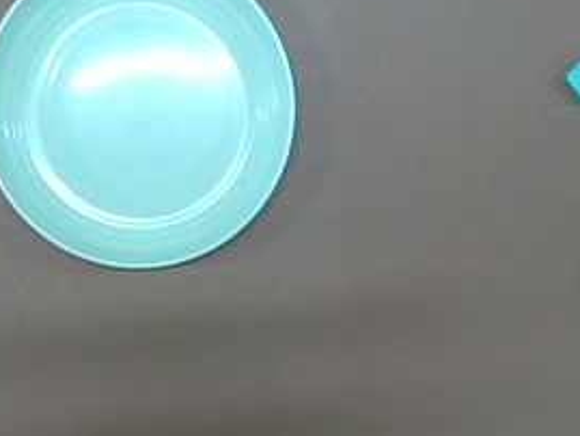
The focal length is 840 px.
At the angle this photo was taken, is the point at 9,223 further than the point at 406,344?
No

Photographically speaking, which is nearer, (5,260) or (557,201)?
(5,260)

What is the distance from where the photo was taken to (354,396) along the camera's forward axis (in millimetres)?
576

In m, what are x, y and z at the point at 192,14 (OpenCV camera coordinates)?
(-0.063, -0.128, 0.537)

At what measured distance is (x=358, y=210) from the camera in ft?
1.858

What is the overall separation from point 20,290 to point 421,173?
0.912ft

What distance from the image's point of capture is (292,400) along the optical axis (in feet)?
1.873

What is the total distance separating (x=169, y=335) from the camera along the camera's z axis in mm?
558

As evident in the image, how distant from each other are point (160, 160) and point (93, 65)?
0.242 feet

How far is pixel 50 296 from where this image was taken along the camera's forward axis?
1.794 feet

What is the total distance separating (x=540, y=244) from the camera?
58.2 cm

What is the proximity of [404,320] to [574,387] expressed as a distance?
0.423 feet

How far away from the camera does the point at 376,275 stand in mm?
571

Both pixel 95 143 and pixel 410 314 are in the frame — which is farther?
pixel 410 314

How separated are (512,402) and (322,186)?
20.0 cm

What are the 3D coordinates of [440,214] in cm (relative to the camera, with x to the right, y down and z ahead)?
(9.9, -0.1, 57.3)

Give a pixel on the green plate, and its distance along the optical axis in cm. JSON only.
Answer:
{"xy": [136, 106], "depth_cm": 53.9}

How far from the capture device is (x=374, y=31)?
0.559 m
